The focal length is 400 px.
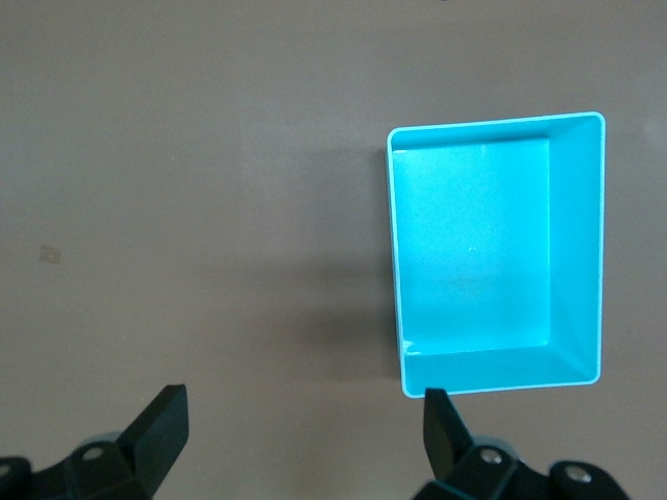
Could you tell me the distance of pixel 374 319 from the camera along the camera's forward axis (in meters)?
0.577

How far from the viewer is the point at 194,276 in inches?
22.47

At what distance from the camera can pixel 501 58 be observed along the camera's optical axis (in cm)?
52.3

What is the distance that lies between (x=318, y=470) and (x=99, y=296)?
41.6cm

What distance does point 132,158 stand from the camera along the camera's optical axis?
54.7 centimetres

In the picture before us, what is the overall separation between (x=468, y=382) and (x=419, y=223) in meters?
0.216

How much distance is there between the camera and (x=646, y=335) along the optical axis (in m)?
0.576

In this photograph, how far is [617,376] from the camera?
0.586 meters

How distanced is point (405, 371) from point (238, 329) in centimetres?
24.4

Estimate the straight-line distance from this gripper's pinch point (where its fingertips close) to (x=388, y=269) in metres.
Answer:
0.412

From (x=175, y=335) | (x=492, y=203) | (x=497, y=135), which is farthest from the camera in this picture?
(x=175, y=335)

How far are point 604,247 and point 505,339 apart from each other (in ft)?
0.614

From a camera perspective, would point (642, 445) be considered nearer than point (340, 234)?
No

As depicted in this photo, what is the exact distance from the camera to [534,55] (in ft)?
1.712

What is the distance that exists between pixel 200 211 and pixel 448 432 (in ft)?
1.653

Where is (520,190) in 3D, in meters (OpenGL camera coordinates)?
(0.251, 0.084, -0.546)

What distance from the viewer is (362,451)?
0.608 m

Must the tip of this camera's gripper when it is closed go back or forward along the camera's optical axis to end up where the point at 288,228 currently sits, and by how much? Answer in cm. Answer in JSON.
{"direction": "forward", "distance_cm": 39.6}

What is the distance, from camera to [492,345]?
0.578 meters

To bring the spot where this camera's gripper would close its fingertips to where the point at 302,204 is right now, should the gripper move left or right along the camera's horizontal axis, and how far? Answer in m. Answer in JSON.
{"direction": "left", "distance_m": 0.035}

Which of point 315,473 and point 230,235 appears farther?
point 315,473

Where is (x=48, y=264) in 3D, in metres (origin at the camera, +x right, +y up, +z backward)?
(-0.411, -0.018, -0.570)

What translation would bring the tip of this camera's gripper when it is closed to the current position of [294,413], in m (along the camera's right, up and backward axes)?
(-0.051, -0.181, -0.436)

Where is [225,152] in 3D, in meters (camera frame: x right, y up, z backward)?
(-0.149, 0.134, -0.544)

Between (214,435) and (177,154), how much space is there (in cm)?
41.7

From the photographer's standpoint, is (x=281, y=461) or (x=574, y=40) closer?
(x=574, y=40)

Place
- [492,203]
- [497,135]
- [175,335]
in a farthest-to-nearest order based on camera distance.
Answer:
[175,335], [492,203], [497,135]
